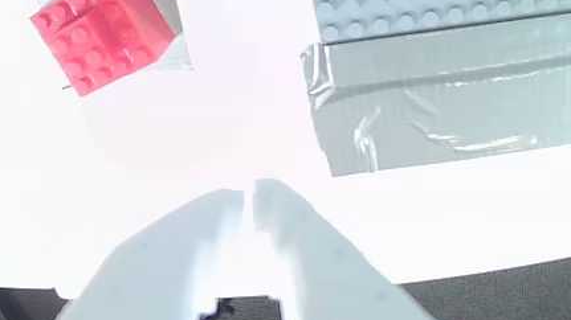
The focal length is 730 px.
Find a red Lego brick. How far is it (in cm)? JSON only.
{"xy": [103, 31], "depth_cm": 22.1}
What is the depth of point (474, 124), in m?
0.224
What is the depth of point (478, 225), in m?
0.239
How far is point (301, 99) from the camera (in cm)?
23.9
